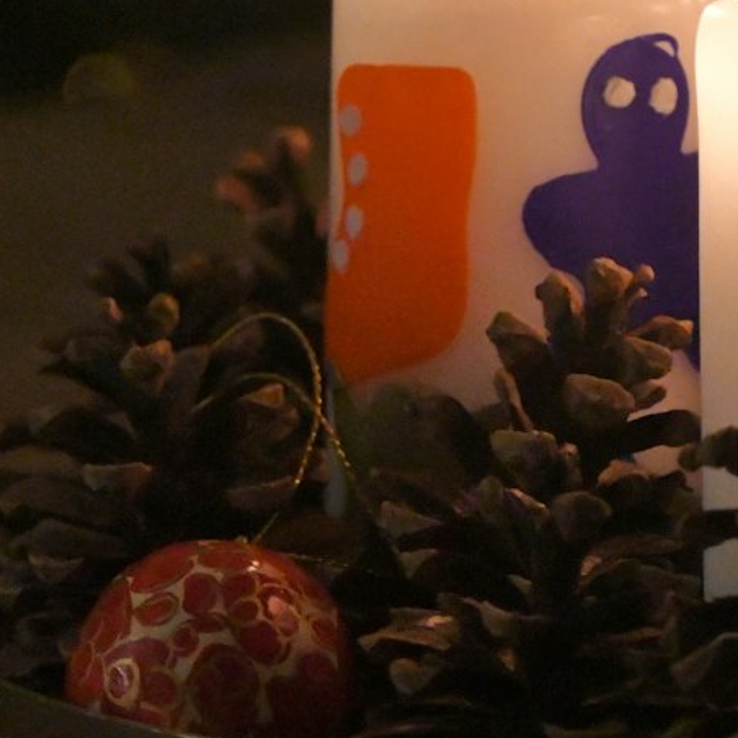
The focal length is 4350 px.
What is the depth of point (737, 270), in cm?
68.4
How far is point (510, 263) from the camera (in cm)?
75.6
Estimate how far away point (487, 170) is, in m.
0.756
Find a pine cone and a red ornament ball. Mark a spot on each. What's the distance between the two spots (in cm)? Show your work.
Pine cone: pixel (534, 549), depth ~ 66.8 cm
Red ornament ball: pixel (219, 647), depth ~ 68.3 cm
Offset in the image plane ~ 5.3 cm
Depth offset = 68.3 - 66.8 = 1.5 cm
Distance = sqrt(offset in the image plane**2 + depth offset**2) = sqrt(5.3**2 + 1.5**2) = 5.5 cm
